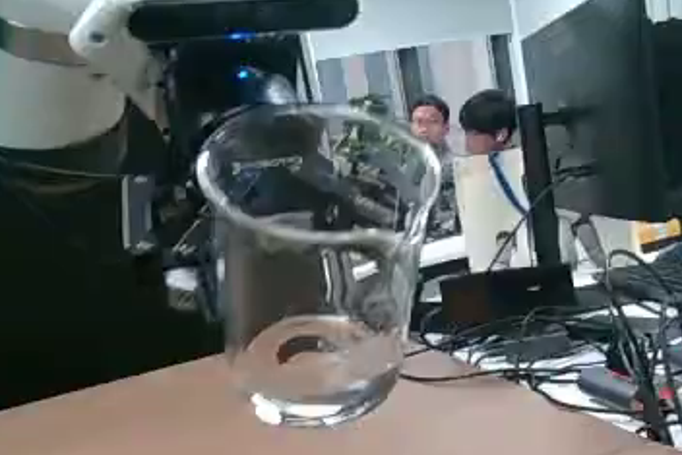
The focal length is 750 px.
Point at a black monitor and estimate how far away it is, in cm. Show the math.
Pixel: (593, 59)
Opposite edges: (584, 3), (604, 214)
Apparent size = sqrt((604 - 584)^2 + (214 - 3)^2) = 212 px
Actual size: about 30.6 cm
Distance = focal length * actual size / apparent size = 750 * 30.6 / 212 = 108.3 cm
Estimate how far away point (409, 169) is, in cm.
22.5
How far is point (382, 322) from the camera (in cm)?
22.6
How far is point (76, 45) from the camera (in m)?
0.292
